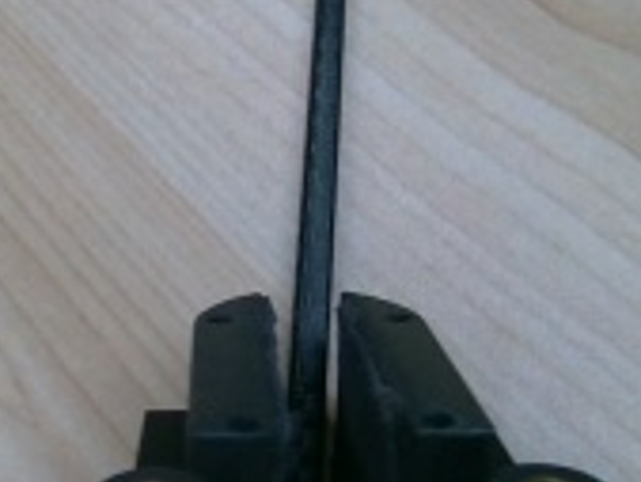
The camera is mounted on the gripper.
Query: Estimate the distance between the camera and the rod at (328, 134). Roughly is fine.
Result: 5 inches.
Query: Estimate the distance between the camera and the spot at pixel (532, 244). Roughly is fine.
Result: 5 inches.
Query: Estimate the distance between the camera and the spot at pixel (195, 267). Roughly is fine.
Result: 5 inches.
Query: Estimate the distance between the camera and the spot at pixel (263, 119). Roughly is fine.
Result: 5 inches.
